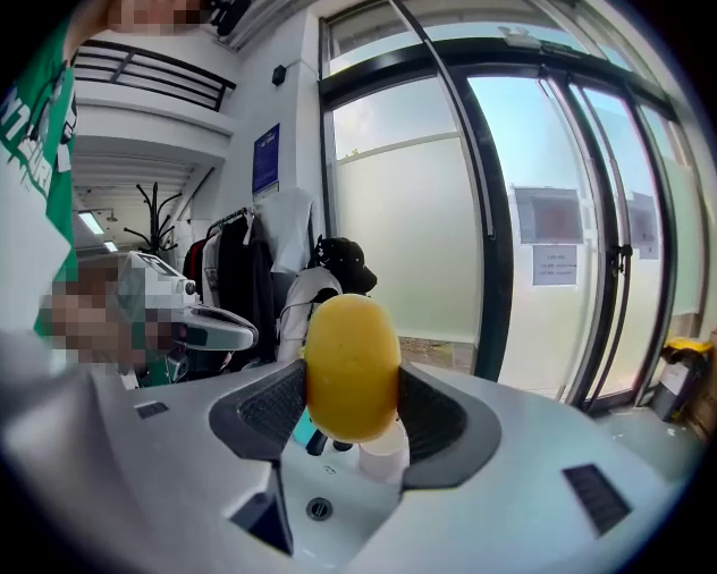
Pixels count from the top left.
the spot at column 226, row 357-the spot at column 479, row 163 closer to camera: The spot at column 226, row 357
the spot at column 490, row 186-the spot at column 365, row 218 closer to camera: The spot at column 490, row 186
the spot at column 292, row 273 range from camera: 701mm
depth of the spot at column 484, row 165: 638mm
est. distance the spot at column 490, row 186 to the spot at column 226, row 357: 1128mm
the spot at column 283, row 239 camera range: 695mm
